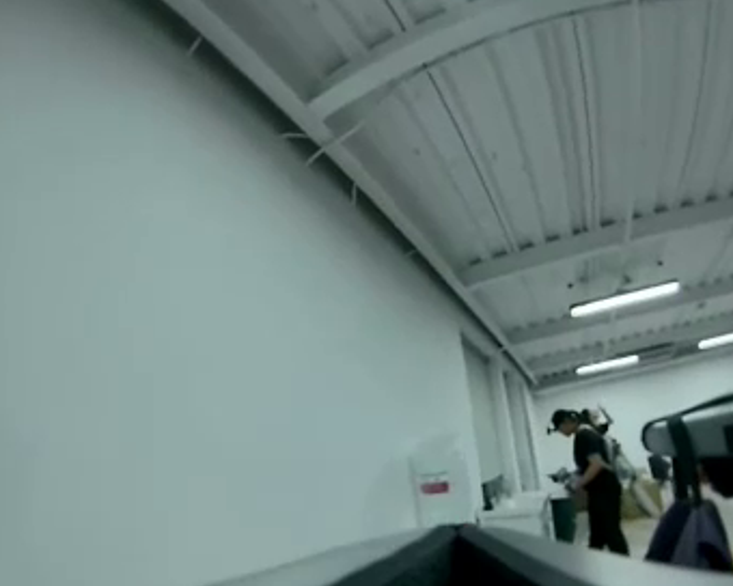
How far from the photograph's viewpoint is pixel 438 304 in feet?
10.032

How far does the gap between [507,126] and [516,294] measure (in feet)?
6.896

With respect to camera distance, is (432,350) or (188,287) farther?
(432,350)

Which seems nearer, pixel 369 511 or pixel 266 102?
pixel 369 511

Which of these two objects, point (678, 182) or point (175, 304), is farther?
point (678, 182)

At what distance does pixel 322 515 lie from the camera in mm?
1147

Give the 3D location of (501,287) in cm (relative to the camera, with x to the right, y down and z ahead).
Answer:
(149.0, -10.1, 345.8)

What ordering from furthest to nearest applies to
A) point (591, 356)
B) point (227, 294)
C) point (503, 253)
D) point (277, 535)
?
1. point (591, 356)
2. point (503, 253)
3. point (227, 294)
4. point (277, 535)

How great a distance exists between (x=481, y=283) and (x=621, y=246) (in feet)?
4.516

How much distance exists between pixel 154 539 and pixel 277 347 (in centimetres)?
82.4

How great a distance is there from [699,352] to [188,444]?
616.5cm

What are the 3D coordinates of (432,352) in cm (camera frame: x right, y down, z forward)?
(53.6, 48.2, 260.9)

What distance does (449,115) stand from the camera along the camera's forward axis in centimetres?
198.4

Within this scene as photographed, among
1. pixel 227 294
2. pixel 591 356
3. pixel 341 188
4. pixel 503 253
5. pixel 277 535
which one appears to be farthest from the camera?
pixel 591 356

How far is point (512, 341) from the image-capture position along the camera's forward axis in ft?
13.637

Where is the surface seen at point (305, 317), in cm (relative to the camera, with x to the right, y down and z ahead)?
(-29.0, 11.2, 155.6)

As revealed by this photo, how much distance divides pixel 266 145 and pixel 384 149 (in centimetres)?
83.4

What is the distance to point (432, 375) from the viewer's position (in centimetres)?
246.5

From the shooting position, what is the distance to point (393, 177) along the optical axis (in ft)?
7.970

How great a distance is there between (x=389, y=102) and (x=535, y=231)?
172.3 cm

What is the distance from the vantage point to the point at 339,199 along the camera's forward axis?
2.201 m

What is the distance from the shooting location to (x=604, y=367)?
397.6 cm

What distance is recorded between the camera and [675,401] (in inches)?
129.25
